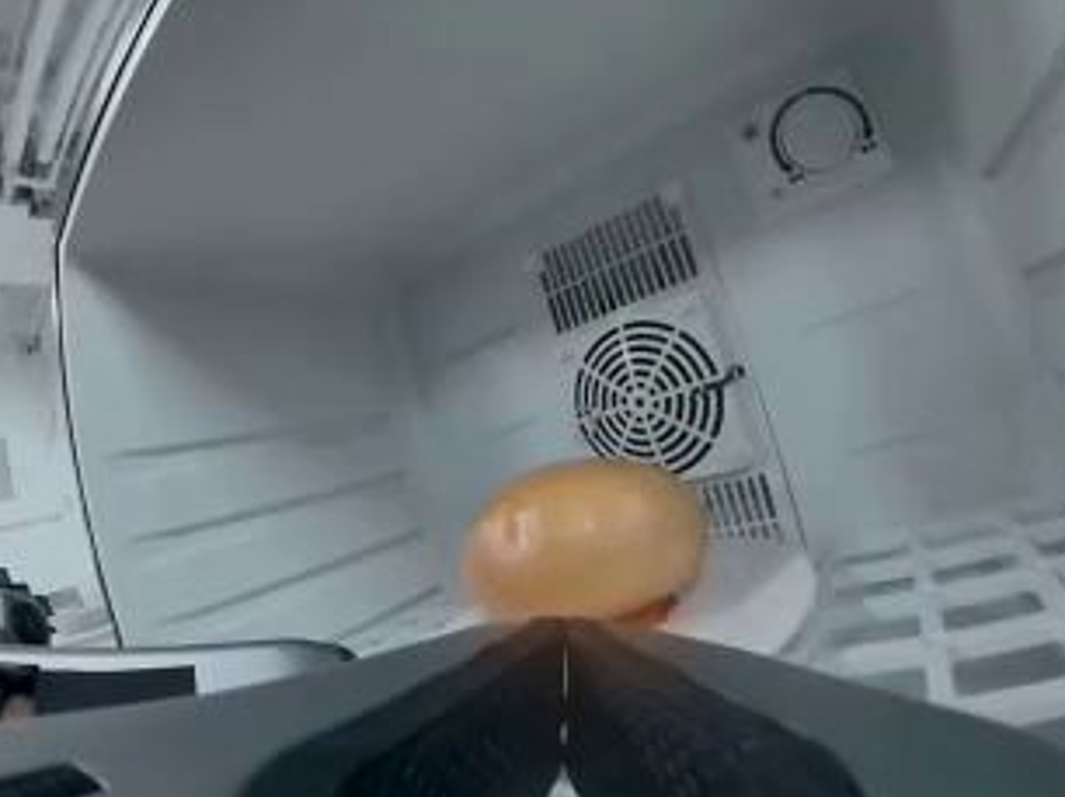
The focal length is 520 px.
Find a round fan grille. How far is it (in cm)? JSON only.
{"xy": [645, 391], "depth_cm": 26.2}
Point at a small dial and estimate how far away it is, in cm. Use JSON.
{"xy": [816, 137], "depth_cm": 21.8}
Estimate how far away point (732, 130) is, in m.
0.237
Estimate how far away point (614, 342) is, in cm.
27.4
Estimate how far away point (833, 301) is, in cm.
21.9
